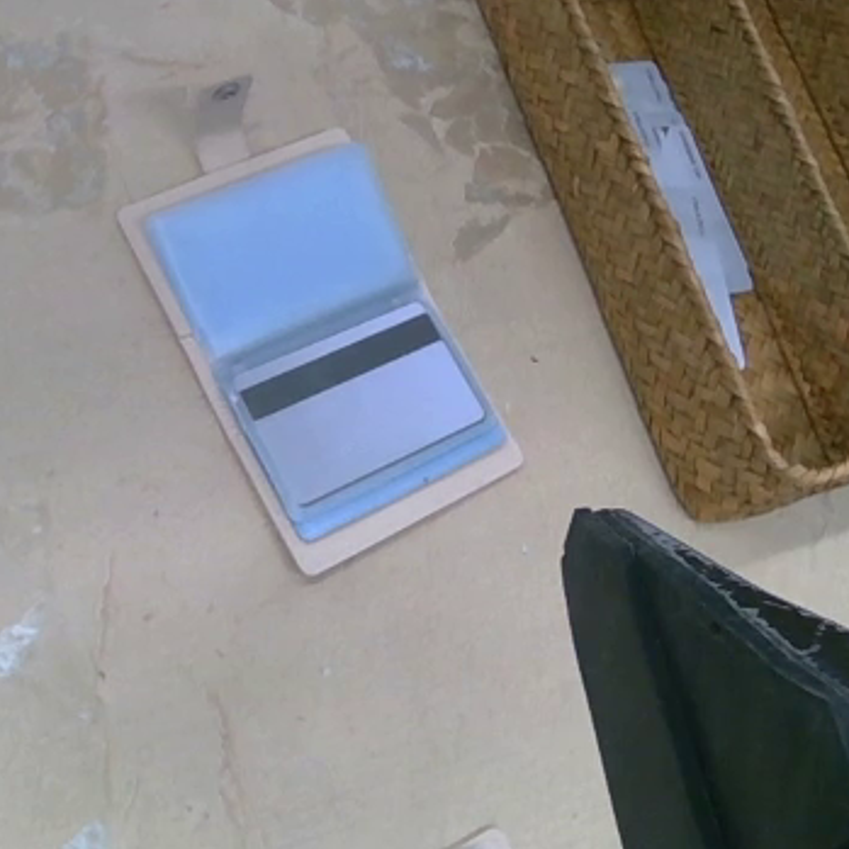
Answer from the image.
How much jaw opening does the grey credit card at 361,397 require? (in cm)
5.4 centimeters
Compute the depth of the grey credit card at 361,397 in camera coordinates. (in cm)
40.3 centimeters
